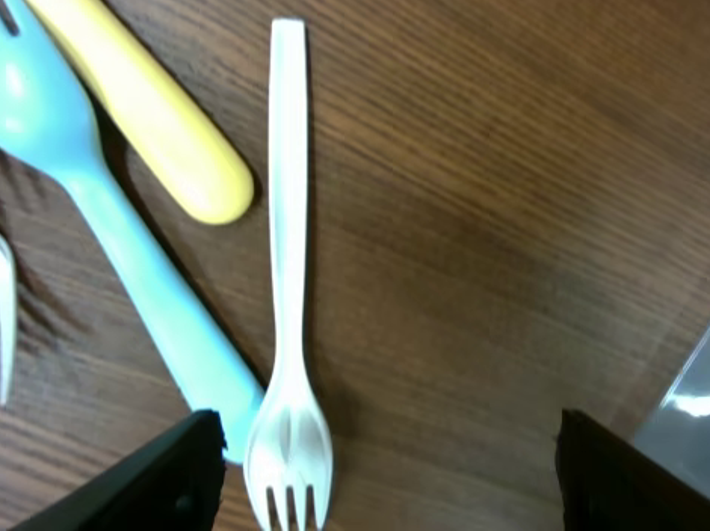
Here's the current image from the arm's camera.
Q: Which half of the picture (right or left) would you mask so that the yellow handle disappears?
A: Left
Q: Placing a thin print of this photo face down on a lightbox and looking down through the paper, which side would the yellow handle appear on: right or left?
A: Right
